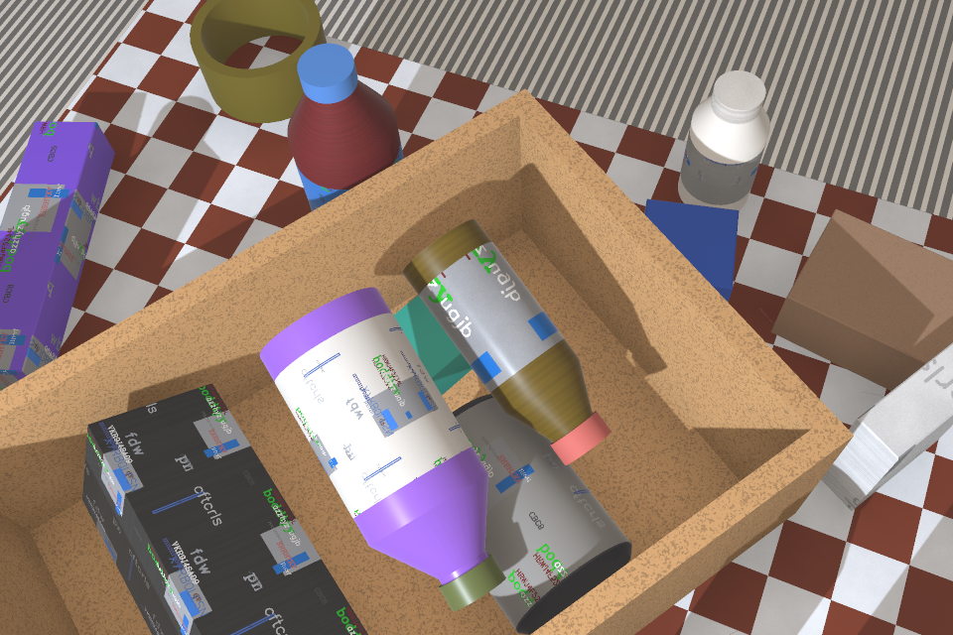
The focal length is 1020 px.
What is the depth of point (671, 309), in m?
0.536
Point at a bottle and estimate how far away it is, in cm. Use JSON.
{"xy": [506, 338], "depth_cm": 50.9}
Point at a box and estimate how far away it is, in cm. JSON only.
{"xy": [894, 432], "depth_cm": 50.8}
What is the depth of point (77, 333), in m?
0.656
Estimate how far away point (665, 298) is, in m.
0.535
